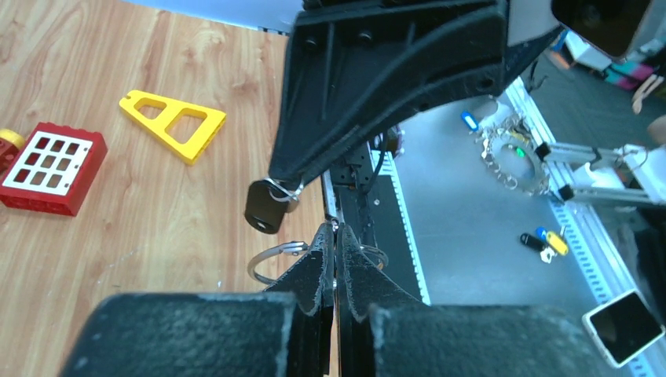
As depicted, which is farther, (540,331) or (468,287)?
(468,287)

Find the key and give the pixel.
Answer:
(262, 207)

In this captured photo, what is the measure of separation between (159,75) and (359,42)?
0.457m

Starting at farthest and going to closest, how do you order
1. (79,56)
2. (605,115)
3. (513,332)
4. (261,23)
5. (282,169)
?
(605,115) → (261,23) → (79,56) → (282,169) → (513,332)

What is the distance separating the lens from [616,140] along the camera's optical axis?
8.821 feet

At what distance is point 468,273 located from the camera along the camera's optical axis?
513 mm

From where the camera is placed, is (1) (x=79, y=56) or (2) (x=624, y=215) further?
(2) (x=624, y=215)

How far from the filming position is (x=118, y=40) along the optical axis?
1.697 ft

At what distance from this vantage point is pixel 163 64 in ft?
1.714

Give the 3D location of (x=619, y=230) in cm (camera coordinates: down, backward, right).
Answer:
(9.8, -84.4, 70.4)

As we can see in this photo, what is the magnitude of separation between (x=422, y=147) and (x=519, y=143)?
9.92 inches

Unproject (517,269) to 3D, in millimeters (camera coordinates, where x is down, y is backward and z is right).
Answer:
(126, -551, 292)

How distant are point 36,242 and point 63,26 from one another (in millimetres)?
344

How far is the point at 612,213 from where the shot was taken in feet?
2.428

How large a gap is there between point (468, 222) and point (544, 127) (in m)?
0.421

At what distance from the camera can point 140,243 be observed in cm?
38.4

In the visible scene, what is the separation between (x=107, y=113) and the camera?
450mm

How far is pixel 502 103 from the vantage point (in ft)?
2.612
